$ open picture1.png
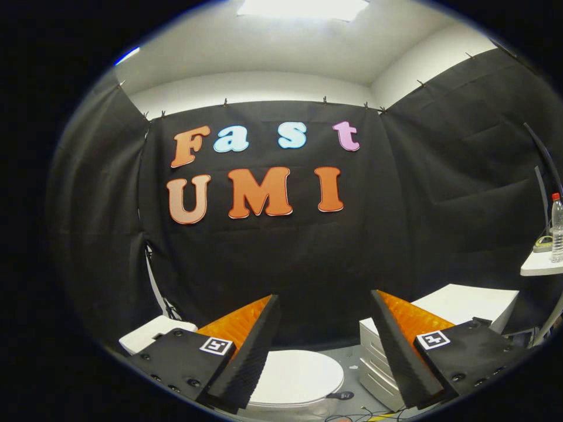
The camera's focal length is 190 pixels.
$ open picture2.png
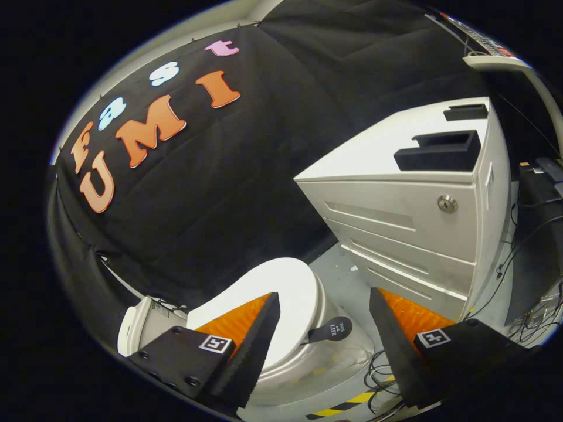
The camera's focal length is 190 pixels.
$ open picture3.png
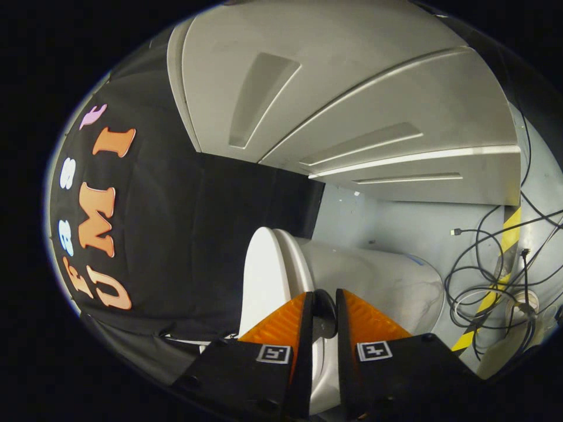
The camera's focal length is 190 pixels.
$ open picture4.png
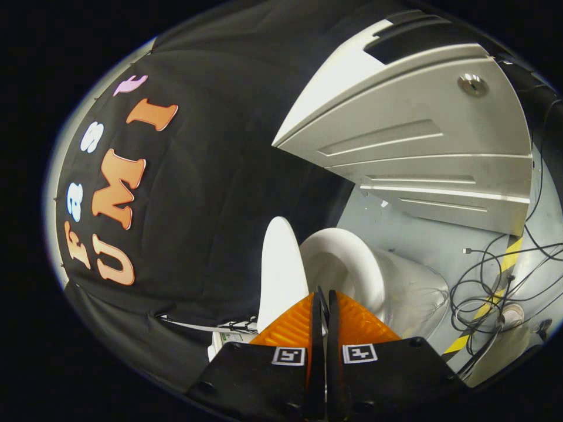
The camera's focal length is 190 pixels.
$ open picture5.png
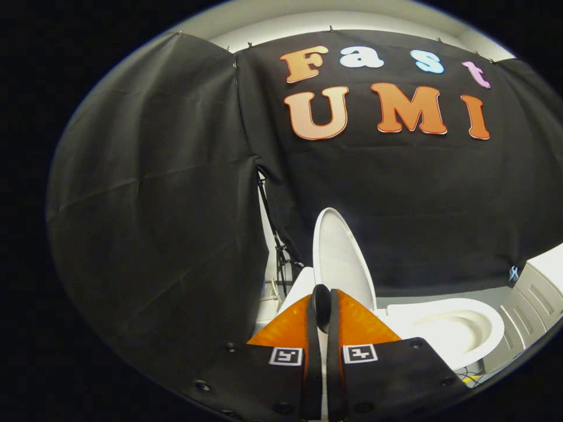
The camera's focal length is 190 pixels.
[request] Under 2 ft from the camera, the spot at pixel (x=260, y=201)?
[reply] Nope.
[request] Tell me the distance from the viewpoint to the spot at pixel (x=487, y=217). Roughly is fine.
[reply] 2 ft.
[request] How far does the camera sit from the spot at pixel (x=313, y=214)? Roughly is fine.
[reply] 4 ft.
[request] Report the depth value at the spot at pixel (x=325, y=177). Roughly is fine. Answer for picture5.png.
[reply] 4 ft.
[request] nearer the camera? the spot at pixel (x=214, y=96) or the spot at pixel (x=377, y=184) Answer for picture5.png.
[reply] The spot at pixel (x=214, y=96).
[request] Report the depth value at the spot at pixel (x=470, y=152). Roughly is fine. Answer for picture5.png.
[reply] 2 ft.
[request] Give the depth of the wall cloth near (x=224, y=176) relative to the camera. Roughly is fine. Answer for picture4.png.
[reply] 3 ft.
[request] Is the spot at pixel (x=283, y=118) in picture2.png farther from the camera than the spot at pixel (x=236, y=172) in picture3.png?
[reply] Yep.
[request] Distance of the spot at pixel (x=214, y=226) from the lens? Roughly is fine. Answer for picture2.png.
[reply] 4 ft.
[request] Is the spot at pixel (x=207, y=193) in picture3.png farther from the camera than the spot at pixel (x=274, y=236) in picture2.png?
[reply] Nope.
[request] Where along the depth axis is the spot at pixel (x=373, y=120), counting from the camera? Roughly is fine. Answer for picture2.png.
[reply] 3 ft.
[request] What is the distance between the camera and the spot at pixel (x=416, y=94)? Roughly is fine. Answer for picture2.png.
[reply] 2 ft.
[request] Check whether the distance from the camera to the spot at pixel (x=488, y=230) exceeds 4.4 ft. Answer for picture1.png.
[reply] Nope.
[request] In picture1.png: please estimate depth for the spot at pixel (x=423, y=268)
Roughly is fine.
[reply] 4 ft.
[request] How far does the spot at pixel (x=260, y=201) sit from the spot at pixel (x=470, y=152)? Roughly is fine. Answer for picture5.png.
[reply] 5 ft.
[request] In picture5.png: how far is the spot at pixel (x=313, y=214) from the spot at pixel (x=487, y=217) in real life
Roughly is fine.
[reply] 4 ft.
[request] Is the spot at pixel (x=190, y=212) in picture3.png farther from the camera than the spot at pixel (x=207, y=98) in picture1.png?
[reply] Nope.
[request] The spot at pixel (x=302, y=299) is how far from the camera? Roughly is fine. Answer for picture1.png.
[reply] 4 ft.
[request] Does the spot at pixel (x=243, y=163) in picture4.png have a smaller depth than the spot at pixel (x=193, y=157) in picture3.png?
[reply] Nope.
